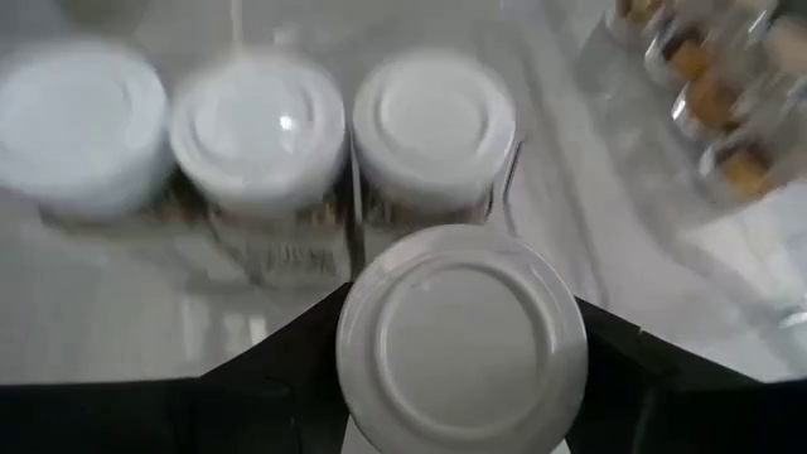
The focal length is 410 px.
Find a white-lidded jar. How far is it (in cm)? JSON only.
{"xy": [85, 157], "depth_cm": 9.7}
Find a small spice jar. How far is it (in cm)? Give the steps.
Pixel: (433, 109)
Endpoints: (357, 156), (512, 142)
Apparent span = sqrt((512 - 357)^2 + (156 - 142)^2) = 156 px
Physical span ≈ 4.1 cm
Depth = focal length * physical span / apparent span = 410 * 4.1 / 156 = 10.8 cm
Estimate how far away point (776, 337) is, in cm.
21.7
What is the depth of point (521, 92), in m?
0.256
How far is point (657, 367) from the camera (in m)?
0.061
